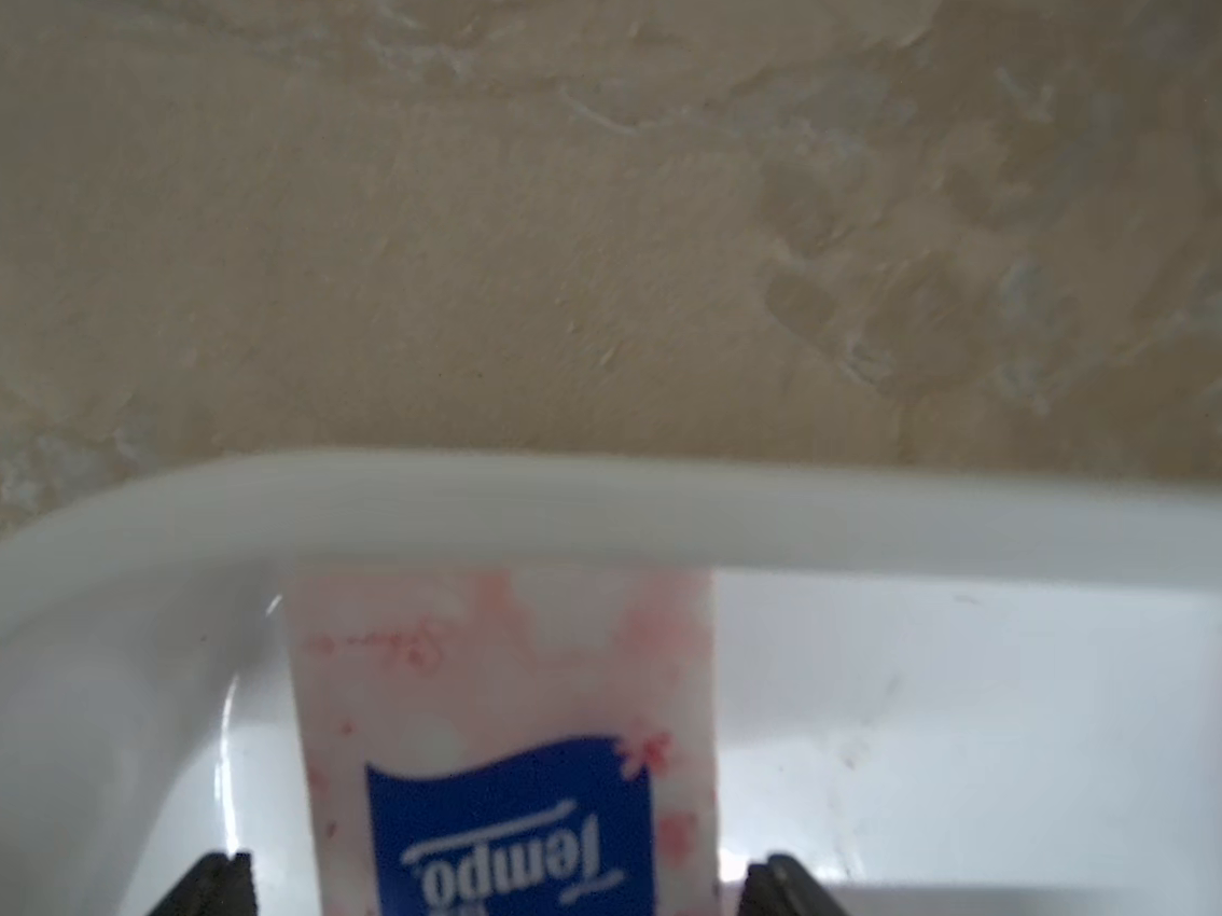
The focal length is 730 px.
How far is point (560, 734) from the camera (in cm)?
7.9
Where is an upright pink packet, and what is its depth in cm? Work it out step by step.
Location: (512, 749)
Opposite edges: (318, 864), (714, 849)
Span in pixels = √((714 − 318)² + (864 − 849)²) = 396 px
Real span ≈ 4.5 cm
Depth = focal length × real span / span in pixels = 730 × 4.5 / 396 = 8.3 cm
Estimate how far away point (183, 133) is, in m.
0.10
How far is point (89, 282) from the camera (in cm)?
10.3
